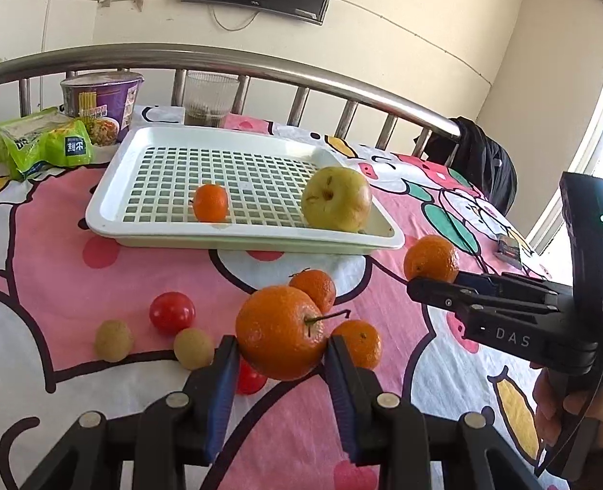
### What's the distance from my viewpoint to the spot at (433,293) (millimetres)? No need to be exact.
~190mm

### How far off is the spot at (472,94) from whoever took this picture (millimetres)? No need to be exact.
~1784mm

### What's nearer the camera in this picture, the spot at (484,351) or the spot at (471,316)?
The spot at (471,316)

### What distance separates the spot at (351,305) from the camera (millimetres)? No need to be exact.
~262mm

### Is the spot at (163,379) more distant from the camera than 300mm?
No

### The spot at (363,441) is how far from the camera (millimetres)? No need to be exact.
~61mm

